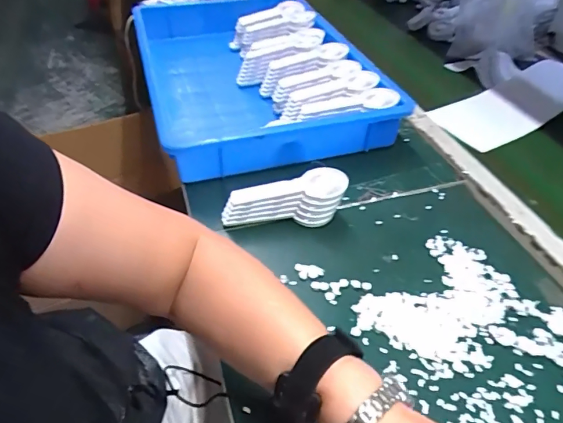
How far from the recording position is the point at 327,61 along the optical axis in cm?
77.1

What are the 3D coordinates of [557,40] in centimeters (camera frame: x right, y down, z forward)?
(63.7, -39.3, 99.4)

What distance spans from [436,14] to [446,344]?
96.6cm

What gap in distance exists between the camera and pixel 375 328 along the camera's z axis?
17.47 inches

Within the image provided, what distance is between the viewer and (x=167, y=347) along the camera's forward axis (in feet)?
1.903

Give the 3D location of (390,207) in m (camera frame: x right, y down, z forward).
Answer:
(0.150, -0.005, 0.593)

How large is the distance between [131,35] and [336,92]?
0.640m

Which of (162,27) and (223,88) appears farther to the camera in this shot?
(162,27)

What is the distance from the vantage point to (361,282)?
486mm

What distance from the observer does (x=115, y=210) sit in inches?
12.22

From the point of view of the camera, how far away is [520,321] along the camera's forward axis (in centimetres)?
45.8

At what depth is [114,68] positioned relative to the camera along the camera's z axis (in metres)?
2.513

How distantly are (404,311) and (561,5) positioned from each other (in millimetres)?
952

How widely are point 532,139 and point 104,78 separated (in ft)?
7.875

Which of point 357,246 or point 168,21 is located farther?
point 168,21

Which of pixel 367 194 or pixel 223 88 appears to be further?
pixel 223 88

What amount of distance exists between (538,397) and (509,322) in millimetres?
79

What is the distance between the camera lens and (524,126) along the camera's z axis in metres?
0.853

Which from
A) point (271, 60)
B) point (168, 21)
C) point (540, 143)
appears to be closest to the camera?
point (540, 143)

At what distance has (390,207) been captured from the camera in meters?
0.593

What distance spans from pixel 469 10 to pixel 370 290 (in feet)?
3.269

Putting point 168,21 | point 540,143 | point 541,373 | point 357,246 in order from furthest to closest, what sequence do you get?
point 168,21
point 540,143
point 357,246
point 541,373

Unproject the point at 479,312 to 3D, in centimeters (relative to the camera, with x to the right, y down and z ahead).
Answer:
(21.2, 10.8, 46.0)
